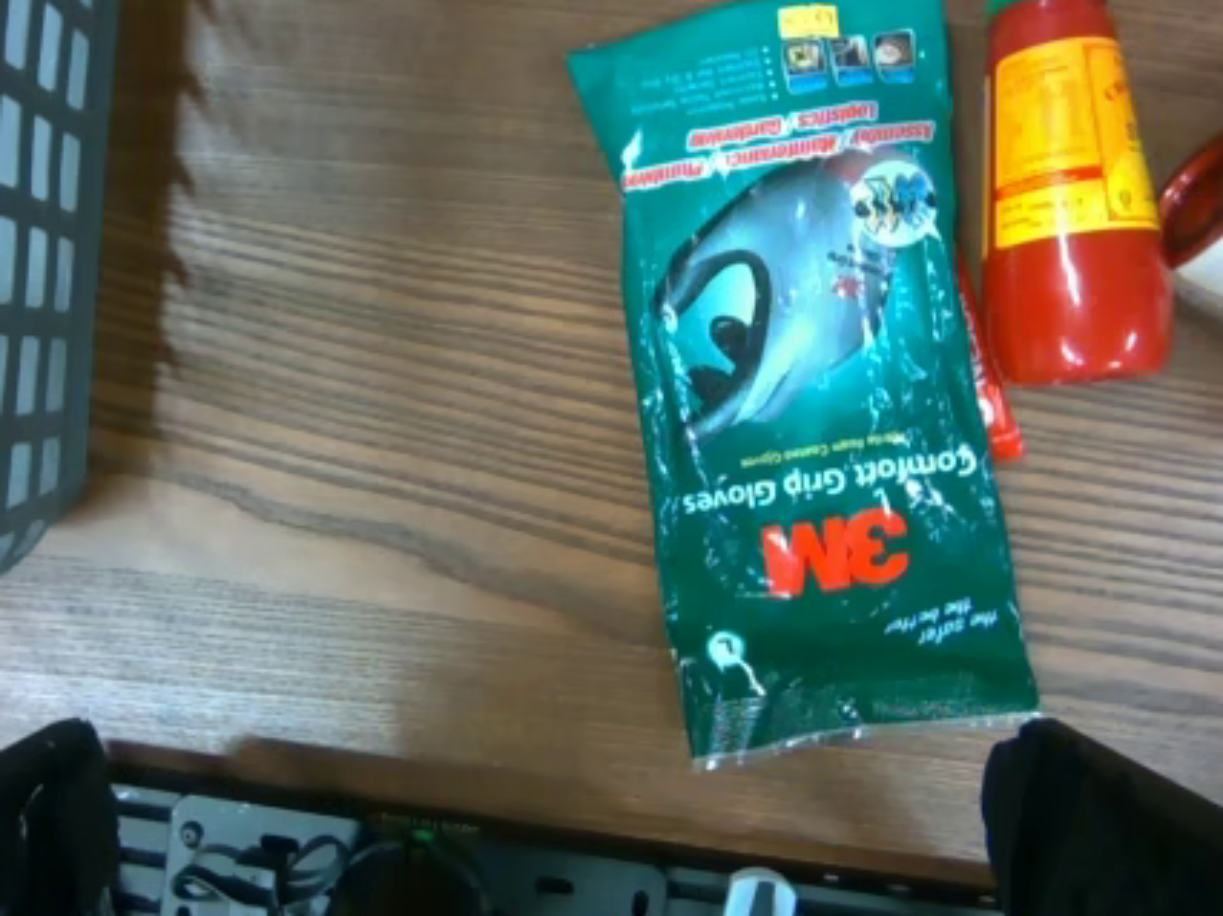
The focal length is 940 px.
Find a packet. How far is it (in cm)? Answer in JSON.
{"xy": [770, 107], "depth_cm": 33.9}
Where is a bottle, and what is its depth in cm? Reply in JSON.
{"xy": [1075, 279], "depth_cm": 32.3}
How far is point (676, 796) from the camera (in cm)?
39.2
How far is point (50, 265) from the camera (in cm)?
32.2
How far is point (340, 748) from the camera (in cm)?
39.2
